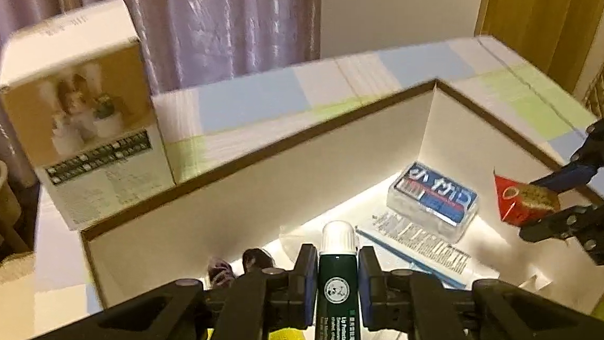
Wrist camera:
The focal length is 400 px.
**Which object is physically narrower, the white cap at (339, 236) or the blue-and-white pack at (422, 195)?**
white cap

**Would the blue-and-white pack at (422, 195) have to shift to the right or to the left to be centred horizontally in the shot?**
left

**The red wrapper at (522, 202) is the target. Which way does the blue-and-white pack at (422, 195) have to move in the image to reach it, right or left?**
right

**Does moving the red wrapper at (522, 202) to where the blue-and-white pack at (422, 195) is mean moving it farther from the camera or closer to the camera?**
farther

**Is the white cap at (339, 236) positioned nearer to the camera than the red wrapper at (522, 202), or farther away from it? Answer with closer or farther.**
closer

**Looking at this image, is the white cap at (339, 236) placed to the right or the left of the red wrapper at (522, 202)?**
left

